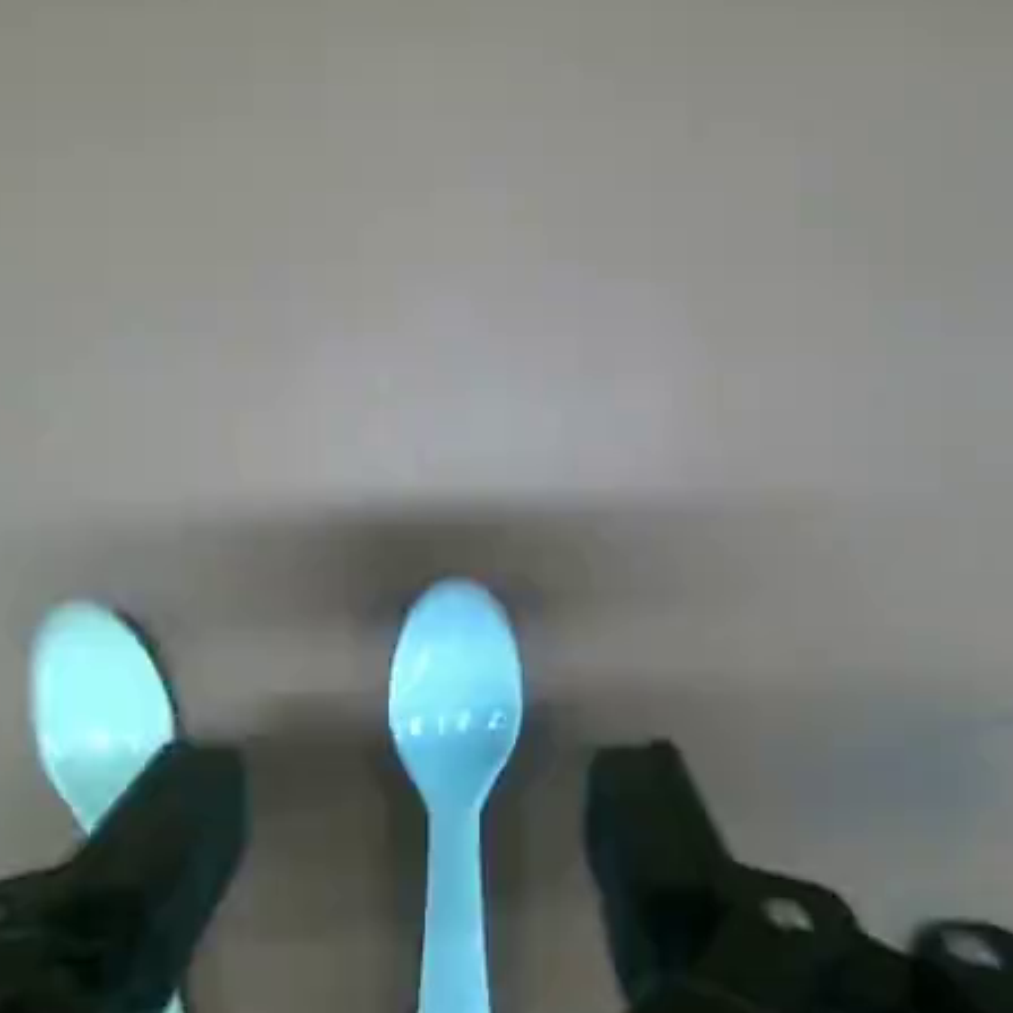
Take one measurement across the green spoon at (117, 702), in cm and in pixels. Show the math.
Real size ≈ 3.5 cm
Edge pixels: (35, 733), (169, 683)
Size in pixels = √((169 − 35)² + (733 − 683)²) = 143 px
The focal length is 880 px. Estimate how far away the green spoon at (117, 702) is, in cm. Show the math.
Distance from the camera = focal length × real size / size in pixels = 880 × 3.5 / 143 = 21.5 cm
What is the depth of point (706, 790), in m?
0.220
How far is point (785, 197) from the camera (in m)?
0.221
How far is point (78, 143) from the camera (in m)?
0.218
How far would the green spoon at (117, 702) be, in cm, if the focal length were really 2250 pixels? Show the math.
Distance from the camera = focal length × real size / size in pixels = 2250 × 3.5 / 143 = 55.1 cm
